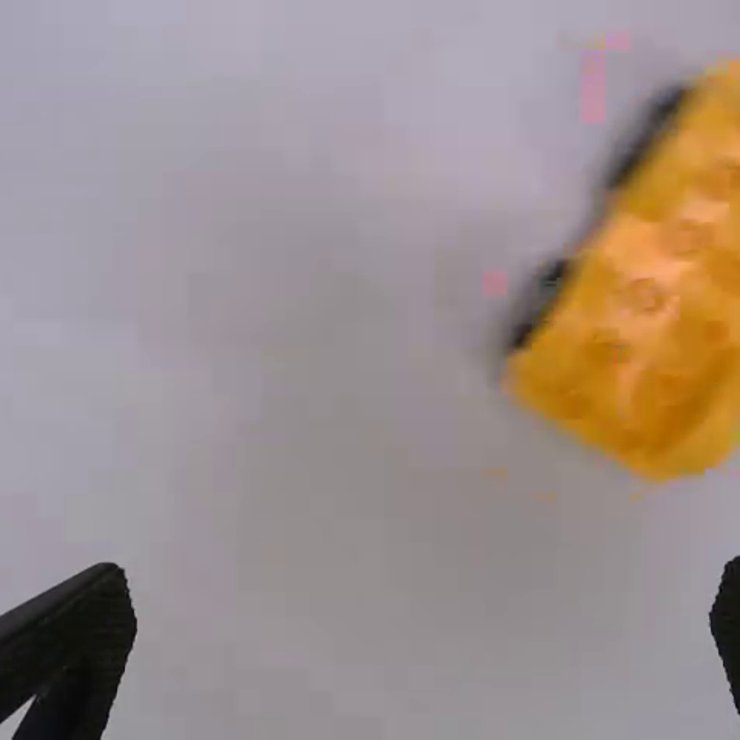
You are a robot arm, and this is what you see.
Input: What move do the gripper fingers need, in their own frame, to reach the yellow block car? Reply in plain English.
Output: About 6.4 centimeters to the right, 3.0 centimeters up and 7.2 centimeters forward.
